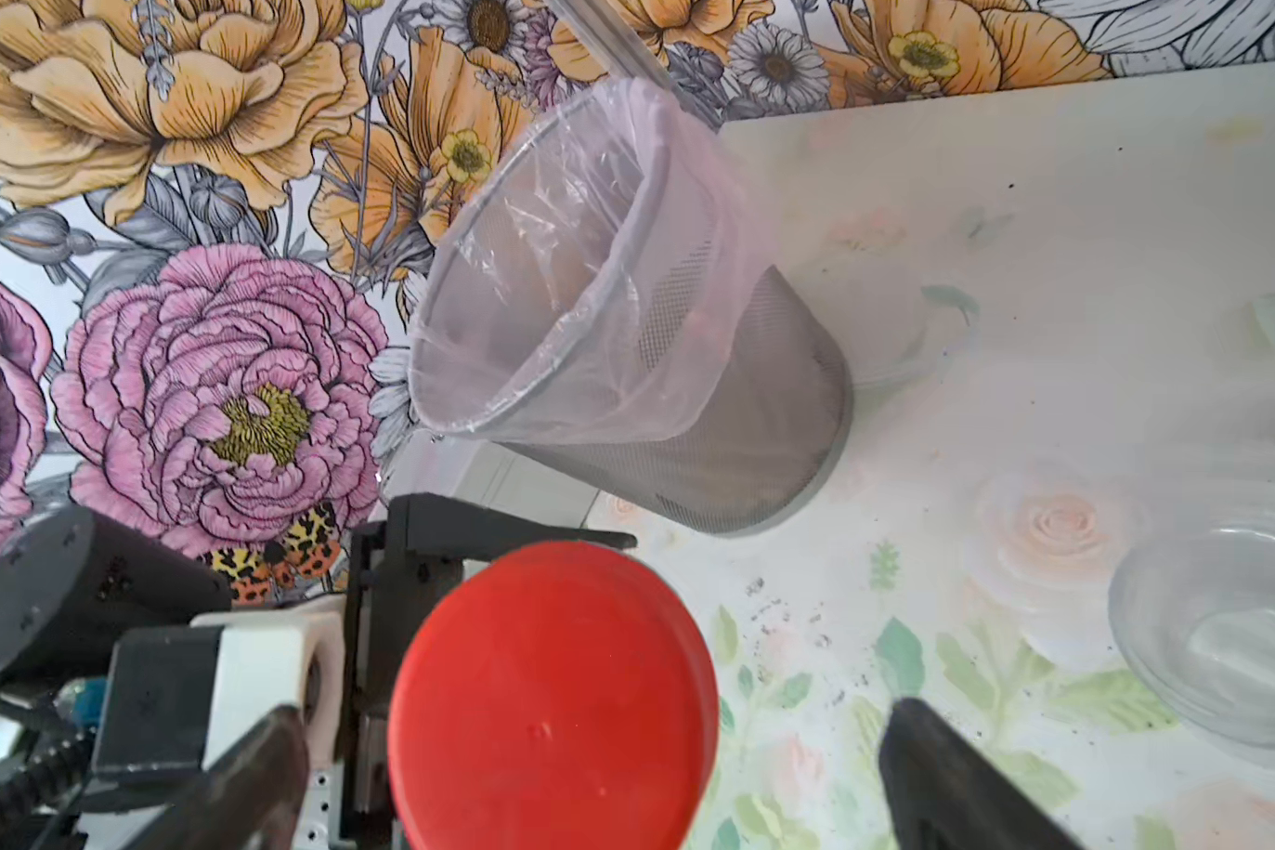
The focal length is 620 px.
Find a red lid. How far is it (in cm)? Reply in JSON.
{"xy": [551, 724], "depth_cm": 12.0}
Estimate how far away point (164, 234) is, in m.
0.614
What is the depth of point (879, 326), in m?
0.540
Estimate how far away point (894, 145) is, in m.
0.613
